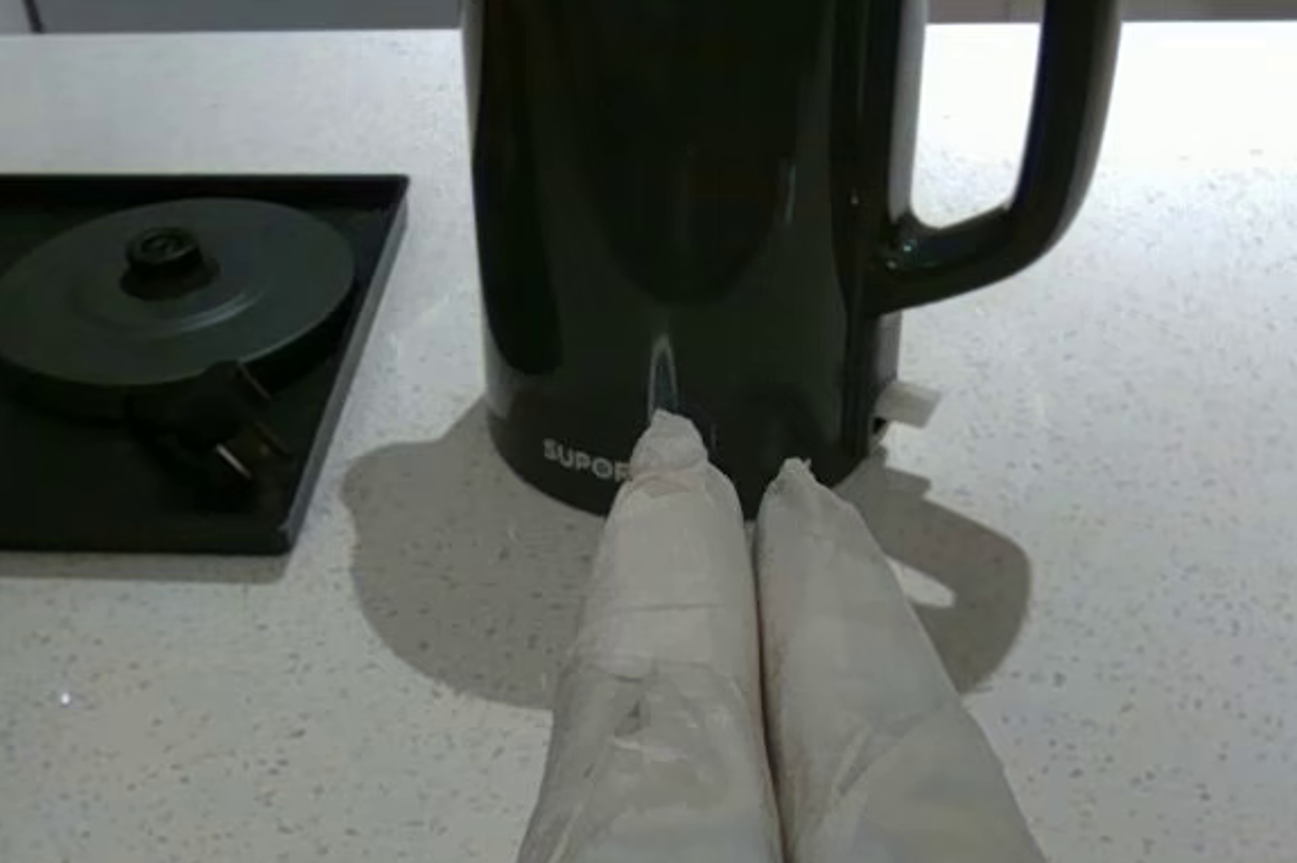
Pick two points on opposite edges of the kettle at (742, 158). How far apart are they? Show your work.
Physical span: about 17.3 cm
Edges: (471, 158), (1092, 158)
Span in pixels = 1092 - 471 = 621 px
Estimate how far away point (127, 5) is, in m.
1.826
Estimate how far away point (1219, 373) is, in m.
0.523
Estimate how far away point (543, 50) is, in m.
0.380
